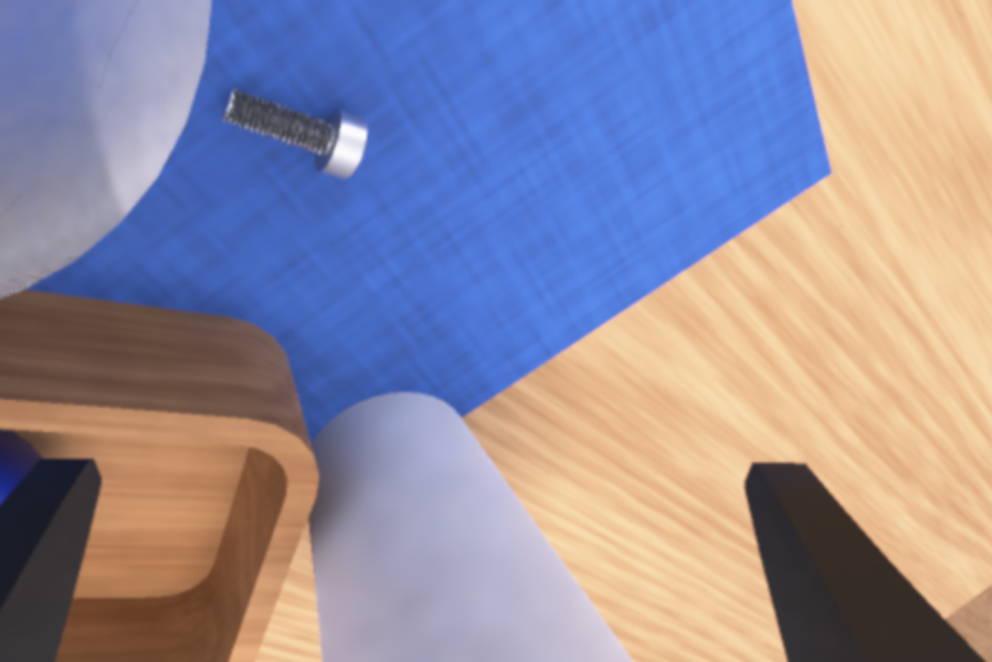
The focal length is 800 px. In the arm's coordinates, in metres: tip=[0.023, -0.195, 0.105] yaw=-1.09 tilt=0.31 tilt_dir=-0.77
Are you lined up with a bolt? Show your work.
Bolt: at (300, 129)
Where the gripper would land: (294, 160)
Offset right in the image: about 0.001 m
Offset up in the image: about 0.012 m
Image right, in the arm's axes = (cos(yaw), sin(yaw)) = (cos(-1.09), sin(-1.09)) = (0.462, -0.887)
Image up, in the arm's axes = (-sin(yaw), cos(yaw)) = (0.887, 0.462)
Move = offset right * image right + offset up * image up = 0.001 * (0.462, -0.887) + 0.012 * (0.887, 0.462) = (0.011, 0.005) m
New position = tip + move = (0.023, -0.195) + (0.011, 0.005) = (0.034, -0.190) m
Length of the move = sqrt(0.011^2 + 0.005^2) = 0.012 m
Lined up (within 0.02 m)? 0.012 < 0.02, so yes
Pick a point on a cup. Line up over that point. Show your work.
Cup: at (438, 559)
Where the gripper would land: (294, 160)
Offset right in the image: about 0.016 m
Offset up in the image: about -0.073 m
Image right, in the arm's axes = (cos(yaw), sin(yaw)) = (cos(-1.09), sin(-1.09)) = (0.462, -0.887)
Image up, in the arm's axes = (-sin(yaw), cos(yaw)) = (0.887, 0.462)
Move = offset right * image right + offset up * image up = 0.016 * (0.462, -0.887) + (-0.073) * (0.887, 0.462) = (-0.057, -0.048) m
New position = tip + move = (0.023, -0.195) + (-0.057, -0.048) = (-0.034, -0.243) m
Length of the move = sqrt((-0.057)^2 + (-0.048)^2) = 0.075 m
Lined up to begin with (within 0.02 m)? 0.075 >= 0.02, so no
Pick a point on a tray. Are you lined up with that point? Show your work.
Tray: at (161, 502)
Where the gripper would land: (294, 160)
Offset right in the image: about -0.051 m
Offset up in the image: about -0.103 m
Image right, in the arm's axes = (cos(yaw), sin(yaw)) = (cos(-1.09), sin(-1.09)) = (0.462, -0.887)
Image up, in the arm's axes = (-sin(yaw), cos(yaw)) = (0.887, 0.462)
Move = offset right * image right + offset up * image up = -0.051 * (0.462, -0.887) + (-0.103) * (0.887, 0.462) = (-0.115, -0.002) m
New position = tip + move = (0.023, -0.195) + (-0.115, -0.002) = (-0.092, -0.197) m
Length of the move = sqrt((-0.115)^2 + (-0.002)^2) = 0.115 m
Lined up (within 0.02 m)? 0.115 >= 0.02, so no
